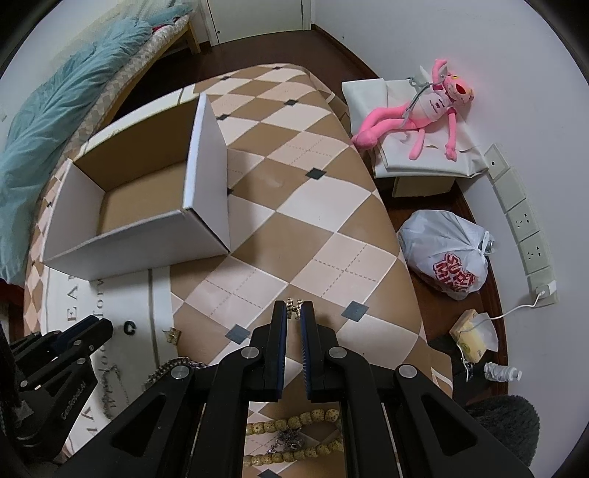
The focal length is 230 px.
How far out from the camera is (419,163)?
18.72 inches

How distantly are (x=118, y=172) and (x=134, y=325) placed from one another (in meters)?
0.166

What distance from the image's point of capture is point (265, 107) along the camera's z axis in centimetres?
22.9

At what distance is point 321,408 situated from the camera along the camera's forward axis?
12.5 cm

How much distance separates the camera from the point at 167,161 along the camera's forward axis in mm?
199

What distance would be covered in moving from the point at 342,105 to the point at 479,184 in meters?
0.474

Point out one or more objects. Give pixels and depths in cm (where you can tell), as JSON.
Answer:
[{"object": "pink plush toy", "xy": [416, 110], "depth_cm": 48.8}, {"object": "chequered cloth", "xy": [295, 206], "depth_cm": 17.9}, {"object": "small gold earring", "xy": [298, 308]}, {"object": "plastic bag", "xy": [449, 254], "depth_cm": 43.7}]

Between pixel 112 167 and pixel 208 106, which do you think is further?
pixel 112 167

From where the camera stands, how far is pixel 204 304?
157 millimetres

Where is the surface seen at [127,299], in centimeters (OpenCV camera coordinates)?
(-14.8, 4.4, 16.1)

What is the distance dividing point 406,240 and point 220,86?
1.783ft

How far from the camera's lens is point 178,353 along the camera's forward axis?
145 mm

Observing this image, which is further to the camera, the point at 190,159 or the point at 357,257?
the point at 357,257

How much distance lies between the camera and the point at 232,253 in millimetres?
170

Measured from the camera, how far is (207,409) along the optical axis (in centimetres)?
4.6

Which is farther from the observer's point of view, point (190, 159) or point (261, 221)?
point (261, 221)

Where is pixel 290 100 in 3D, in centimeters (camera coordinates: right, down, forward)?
(-0.3, -18.0, 23.1)

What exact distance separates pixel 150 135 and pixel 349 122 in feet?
2.112
